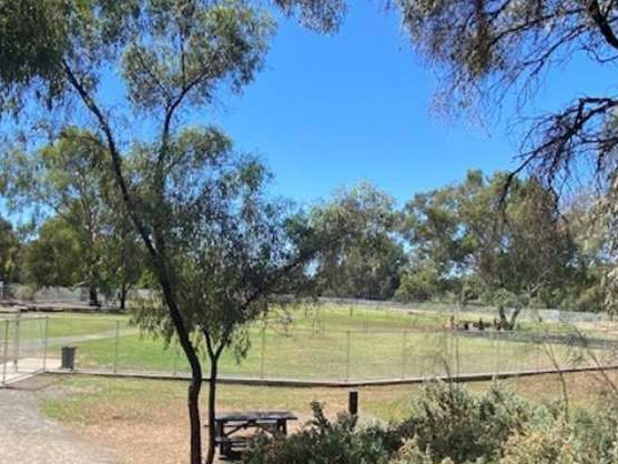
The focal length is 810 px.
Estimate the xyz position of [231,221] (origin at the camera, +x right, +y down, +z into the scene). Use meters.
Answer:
(-1.21, -0.16, 12.50)

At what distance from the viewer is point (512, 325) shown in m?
17.6

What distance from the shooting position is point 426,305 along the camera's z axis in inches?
915

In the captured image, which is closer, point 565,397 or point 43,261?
point 565,397

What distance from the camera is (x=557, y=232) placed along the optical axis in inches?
332

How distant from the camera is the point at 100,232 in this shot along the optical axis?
41.2ft

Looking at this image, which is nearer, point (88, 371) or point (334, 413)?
point (334, 413)

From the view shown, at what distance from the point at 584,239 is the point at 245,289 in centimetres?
639

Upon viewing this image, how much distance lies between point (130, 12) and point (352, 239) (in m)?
4.93

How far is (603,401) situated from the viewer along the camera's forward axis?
8126 millimetres

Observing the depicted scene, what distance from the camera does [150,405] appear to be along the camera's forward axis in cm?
1956

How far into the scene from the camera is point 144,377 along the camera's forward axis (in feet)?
81.4

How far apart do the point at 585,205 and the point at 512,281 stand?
418cm

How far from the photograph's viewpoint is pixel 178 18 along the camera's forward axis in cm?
1173

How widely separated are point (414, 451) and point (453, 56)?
15.0ft

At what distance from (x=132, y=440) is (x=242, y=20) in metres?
7.99

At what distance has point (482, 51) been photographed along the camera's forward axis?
806cm

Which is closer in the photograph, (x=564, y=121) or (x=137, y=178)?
(x=564, y=121)

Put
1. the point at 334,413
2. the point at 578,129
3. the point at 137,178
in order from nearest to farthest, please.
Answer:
the point at 578,129 < the point at 137,178 < the point at 334,413

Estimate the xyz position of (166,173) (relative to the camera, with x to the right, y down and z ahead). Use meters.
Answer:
(-2.15, -0.88, 12.11)

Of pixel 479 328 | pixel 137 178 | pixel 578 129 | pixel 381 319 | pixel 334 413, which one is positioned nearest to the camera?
pixel 578 129

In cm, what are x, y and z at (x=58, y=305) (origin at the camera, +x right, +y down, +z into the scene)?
(-2438, 718, 7694)

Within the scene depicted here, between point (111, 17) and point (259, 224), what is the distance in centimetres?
387
